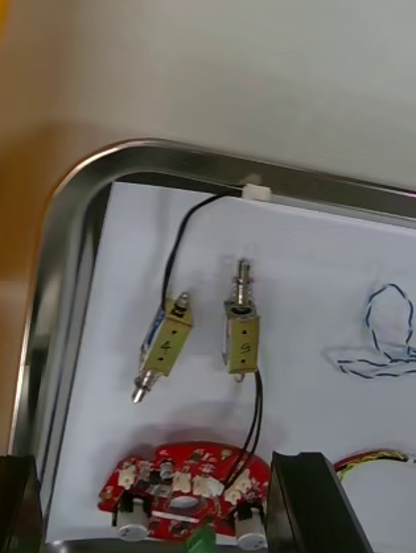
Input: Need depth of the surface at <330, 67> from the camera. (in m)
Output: Estimated at 0.204 m.
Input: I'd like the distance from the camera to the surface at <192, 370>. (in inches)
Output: I'd estimate 10.1 in.
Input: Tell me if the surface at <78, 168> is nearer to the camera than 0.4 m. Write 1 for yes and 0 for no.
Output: 1
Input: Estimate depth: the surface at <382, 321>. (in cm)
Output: It's roughly 26.4 cm from the lens.
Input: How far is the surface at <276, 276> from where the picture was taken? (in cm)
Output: Approximately 24.2 cm.
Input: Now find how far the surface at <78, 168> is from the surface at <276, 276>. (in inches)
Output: They're about 4.3 in apart.
